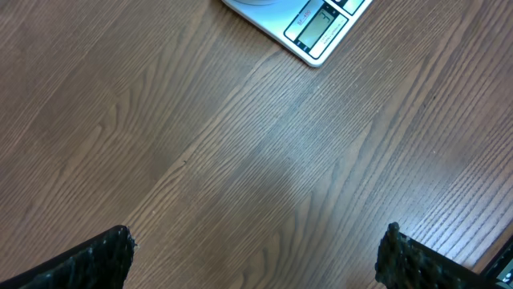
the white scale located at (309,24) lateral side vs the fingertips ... Right
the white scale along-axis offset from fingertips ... 29 cm
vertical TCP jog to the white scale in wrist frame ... 6 cm up
